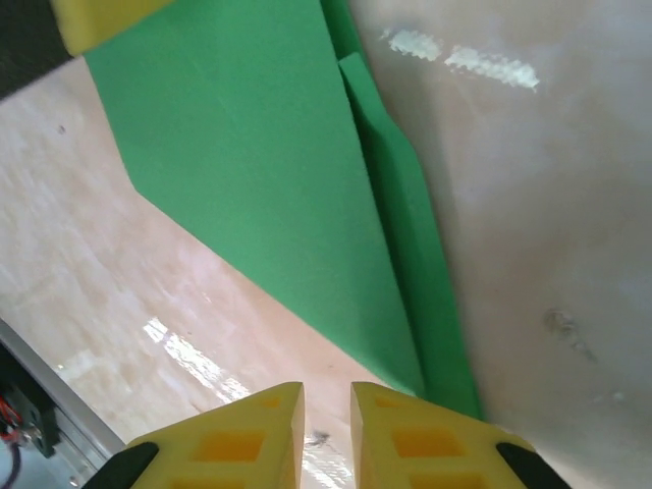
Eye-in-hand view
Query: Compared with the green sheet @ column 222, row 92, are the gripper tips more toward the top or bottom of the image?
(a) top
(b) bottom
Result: b
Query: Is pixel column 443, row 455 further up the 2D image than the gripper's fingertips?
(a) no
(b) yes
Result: a
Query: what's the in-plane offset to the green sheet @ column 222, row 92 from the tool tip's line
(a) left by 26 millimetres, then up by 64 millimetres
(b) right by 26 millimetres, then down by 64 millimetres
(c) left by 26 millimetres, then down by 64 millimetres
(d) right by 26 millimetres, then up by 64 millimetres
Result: a
